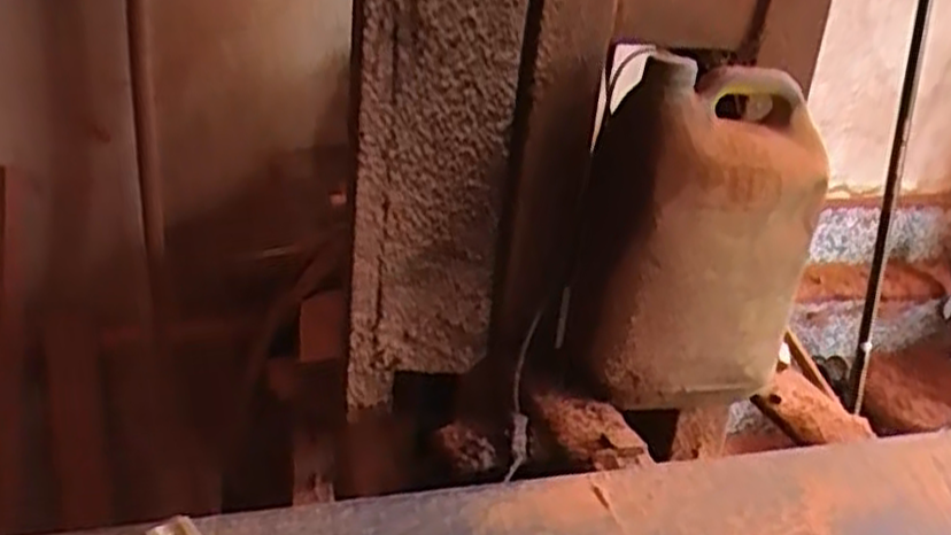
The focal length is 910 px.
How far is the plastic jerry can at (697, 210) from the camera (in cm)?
78.4
